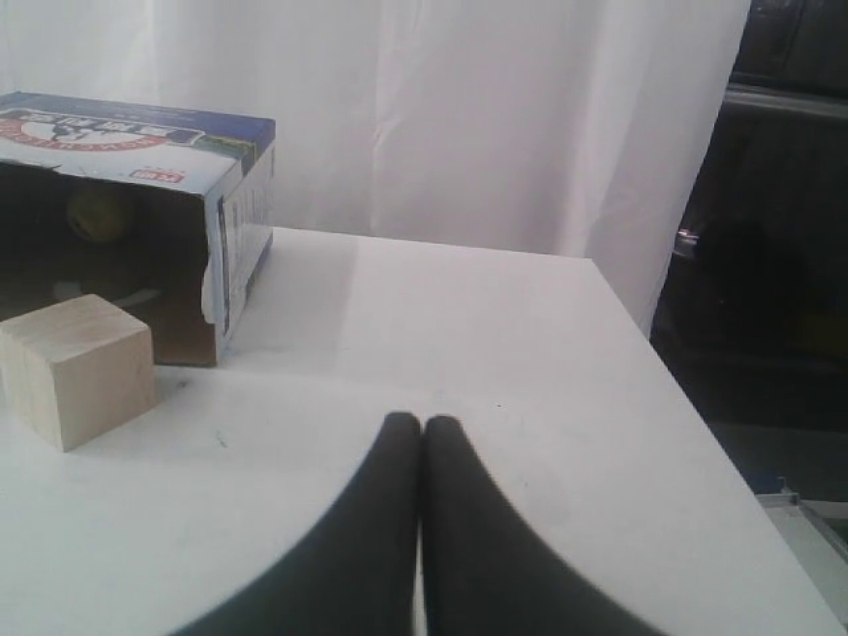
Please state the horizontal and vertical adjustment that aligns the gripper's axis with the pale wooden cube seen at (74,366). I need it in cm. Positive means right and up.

[-19.0, -9.6]

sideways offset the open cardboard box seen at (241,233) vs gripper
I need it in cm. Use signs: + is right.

-13.7

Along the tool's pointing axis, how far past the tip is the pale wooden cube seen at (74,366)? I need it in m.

0.229

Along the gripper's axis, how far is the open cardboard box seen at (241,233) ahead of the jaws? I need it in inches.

15.7

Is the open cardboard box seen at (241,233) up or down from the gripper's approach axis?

down

